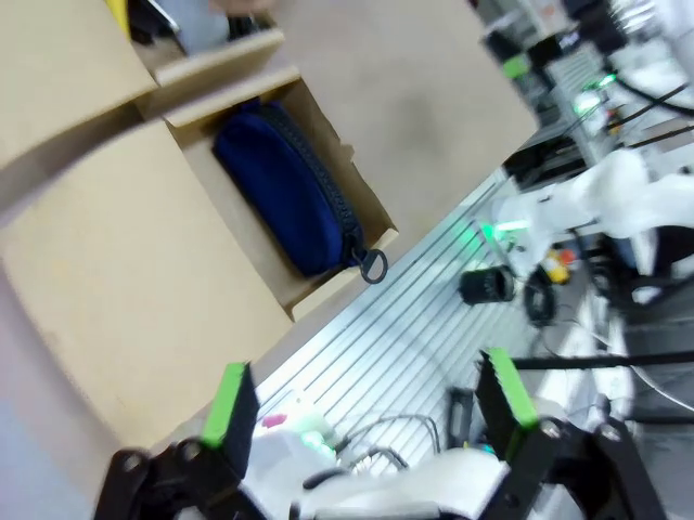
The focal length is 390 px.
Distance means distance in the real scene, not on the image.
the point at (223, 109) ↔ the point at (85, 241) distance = 8.1 in
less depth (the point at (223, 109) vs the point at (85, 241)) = The point at (85, 241)
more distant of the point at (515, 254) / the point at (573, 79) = The point at (573, 79)
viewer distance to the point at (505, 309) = 37.8 in
